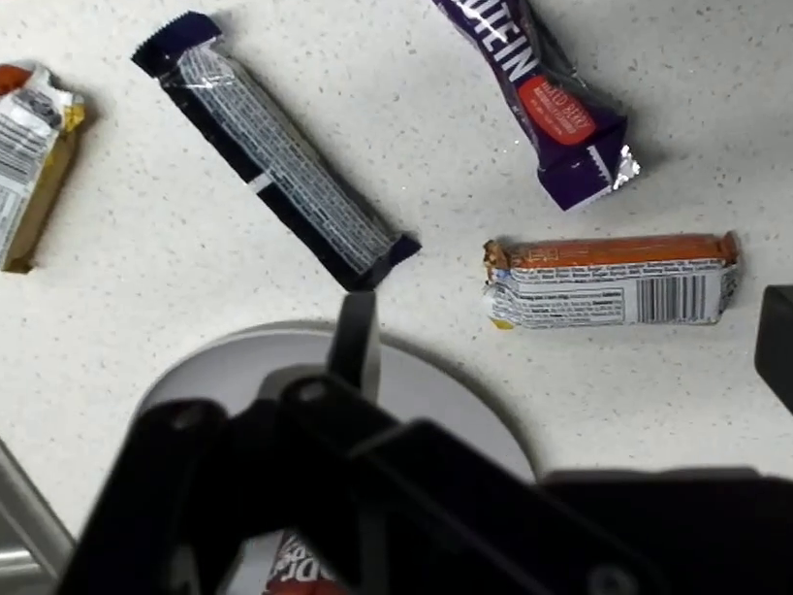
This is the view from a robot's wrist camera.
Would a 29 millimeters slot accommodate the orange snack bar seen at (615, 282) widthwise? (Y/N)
N
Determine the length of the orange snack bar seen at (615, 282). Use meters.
0.122 meters or so.
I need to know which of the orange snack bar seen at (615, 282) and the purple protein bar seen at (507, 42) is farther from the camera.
The orange snack bar is more distant.
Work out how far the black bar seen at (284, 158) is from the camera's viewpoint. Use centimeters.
Looks like 33.6 centimeters.
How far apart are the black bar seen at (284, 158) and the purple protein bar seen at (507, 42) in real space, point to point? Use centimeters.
Looks like 12.0 centimeters.
